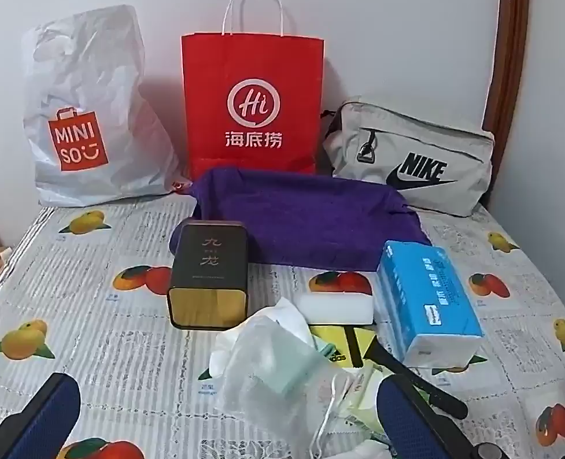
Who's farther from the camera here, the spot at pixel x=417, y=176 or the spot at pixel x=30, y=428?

The spot at pixel x=417, y=176

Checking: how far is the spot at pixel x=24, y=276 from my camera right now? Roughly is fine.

39 cm

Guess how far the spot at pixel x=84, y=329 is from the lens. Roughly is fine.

34 cm

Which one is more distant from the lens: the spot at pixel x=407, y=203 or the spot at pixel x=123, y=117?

The spot at pixel x=407, y=203

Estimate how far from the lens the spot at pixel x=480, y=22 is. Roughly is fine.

65 cm

